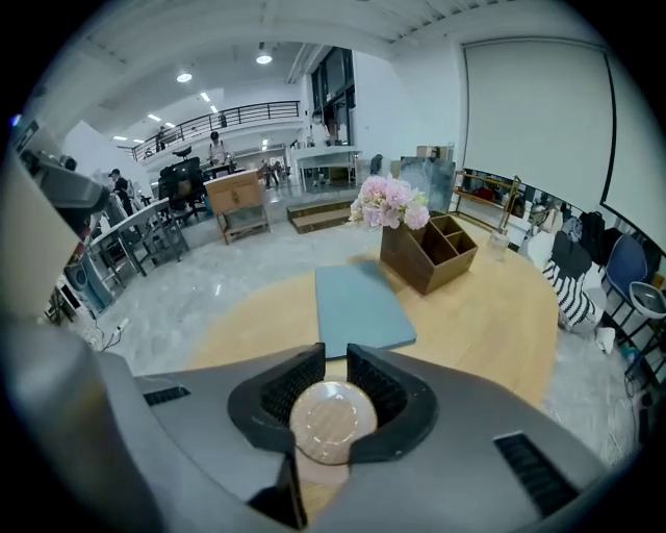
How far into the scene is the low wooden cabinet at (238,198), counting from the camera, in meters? 1.53
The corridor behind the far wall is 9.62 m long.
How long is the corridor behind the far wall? The corridor is 9.62 m long.
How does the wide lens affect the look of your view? It gives a fisheye look, with curved lines and dark corners around the image.
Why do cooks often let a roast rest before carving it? Resting helps the meat hold on to its juices when it is cut.
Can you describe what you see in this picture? My gripper is holding a small round object over a pale wooden table with a blue-grey flat item, a wooden organiser and pink flowers, in a big white room with desks and a few people in the background.
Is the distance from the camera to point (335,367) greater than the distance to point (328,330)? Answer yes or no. No
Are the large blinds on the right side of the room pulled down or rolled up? They are pulled down.
